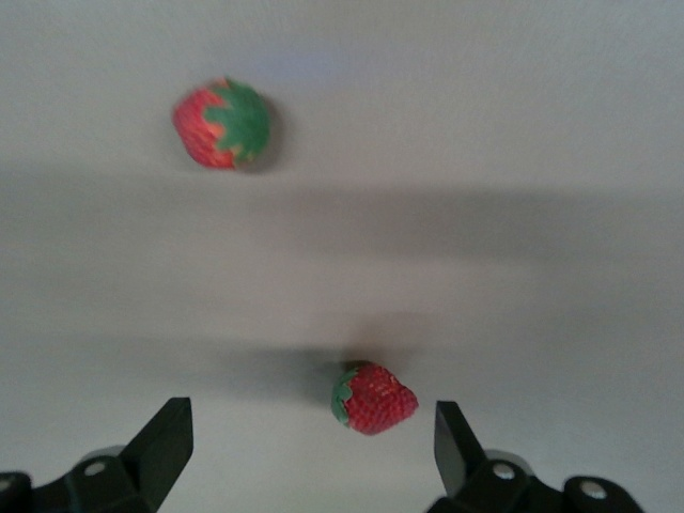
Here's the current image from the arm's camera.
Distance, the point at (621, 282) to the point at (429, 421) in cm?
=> 11.8
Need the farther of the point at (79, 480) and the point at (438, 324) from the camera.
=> point at (438, 324)
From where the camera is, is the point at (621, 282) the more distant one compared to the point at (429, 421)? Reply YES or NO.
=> NO
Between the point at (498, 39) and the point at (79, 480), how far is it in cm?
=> 19.2
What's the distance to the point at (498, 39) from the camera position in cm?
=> 15.4
